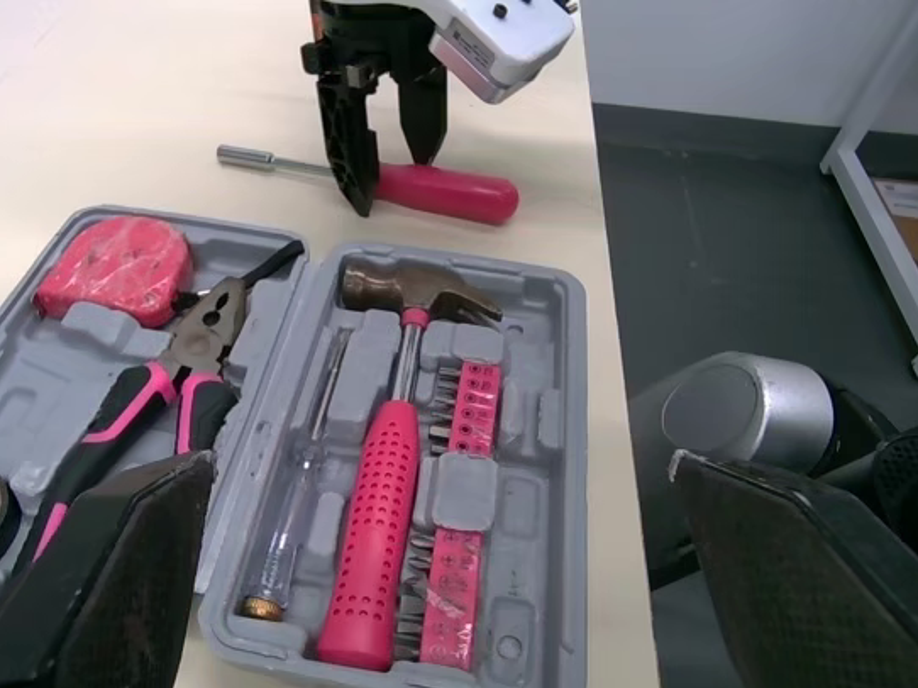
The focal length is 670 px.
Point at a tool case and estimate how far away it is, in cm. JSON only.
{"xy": [22, 377], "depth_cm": 27.3}
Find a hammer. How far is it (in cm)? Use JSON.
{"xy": [422, 292], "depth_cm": 29.5}
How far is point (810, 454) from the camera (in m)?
0.34
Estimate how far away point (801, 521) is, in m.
0.07
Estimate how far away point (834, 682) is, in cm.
6.6
